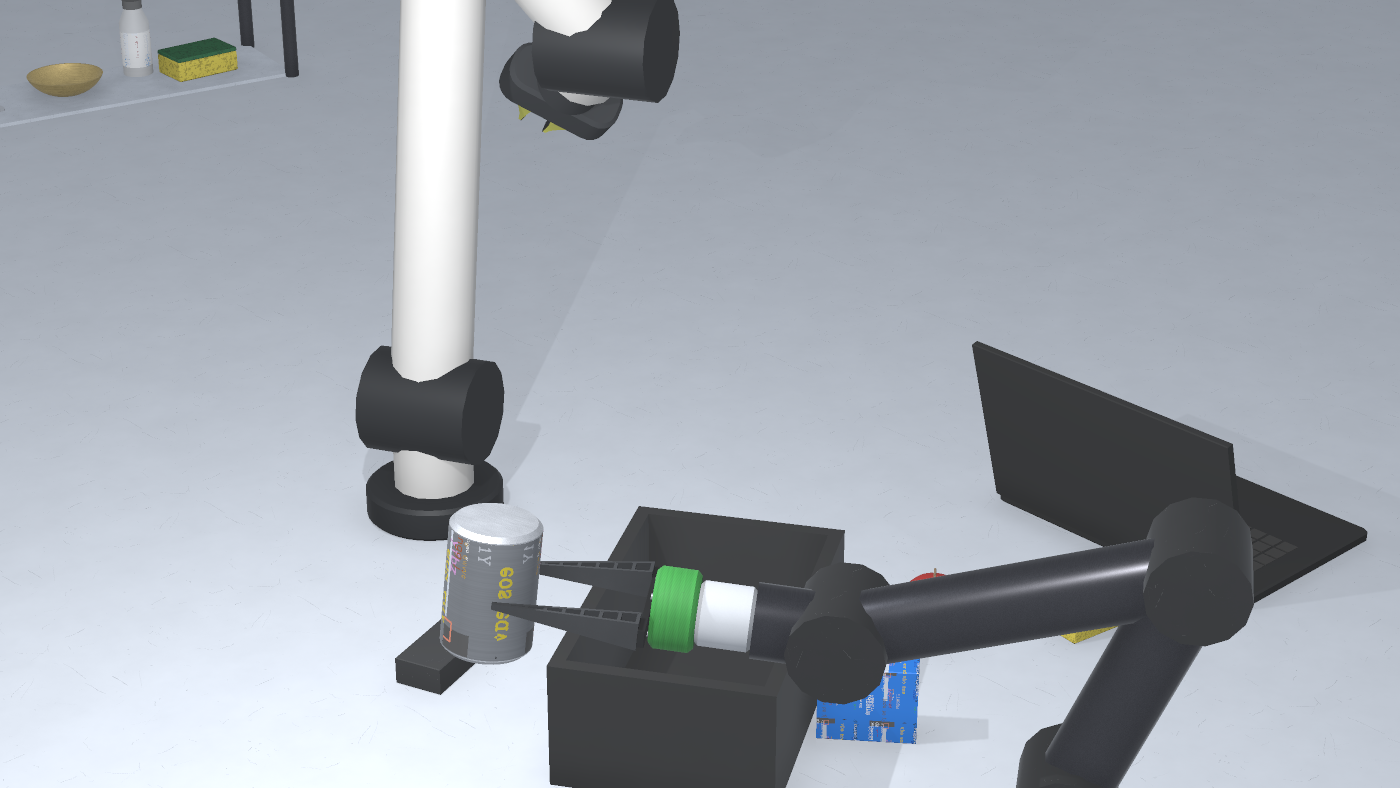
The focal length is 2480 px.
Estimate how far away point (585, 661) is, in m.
2.182
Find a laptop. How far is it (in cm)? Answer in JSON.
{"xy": [1133, 470], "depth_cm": 244.0}
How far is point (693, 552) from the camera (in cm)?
236.3
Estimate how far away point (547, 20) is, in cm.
246.1
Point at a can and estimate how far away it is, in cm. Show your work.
Location: (487, 576)
Opposite edges: (484, 663), (498, 503)
Size in the image = √((498 − 484)² + (663 − 503)²) = 161 px
True size ≈ 12.5 cm
Depth = focal length × true size ÷ size in the image = 2480 × 12.5 ÷ 161 = 192.5 cm
